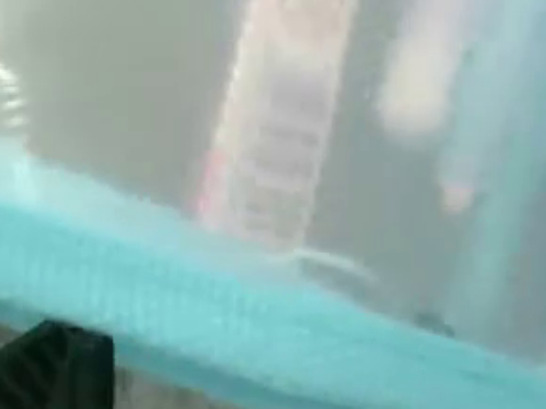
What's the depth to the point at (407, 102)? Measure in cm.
16.8 centimeters or so.
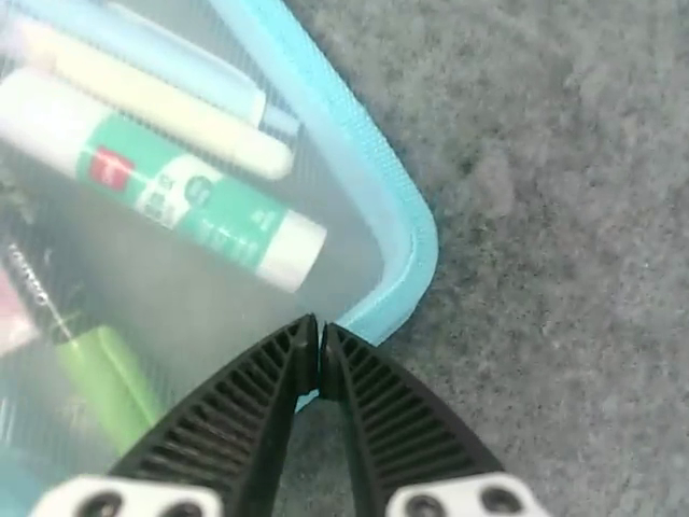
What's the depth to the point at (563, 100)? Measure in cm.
17.6 centimeters or so.
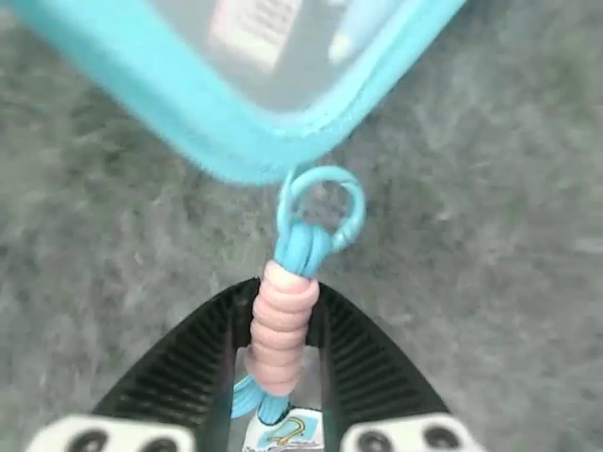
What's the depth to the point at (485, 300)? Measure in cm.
16.6 centimeters or so.
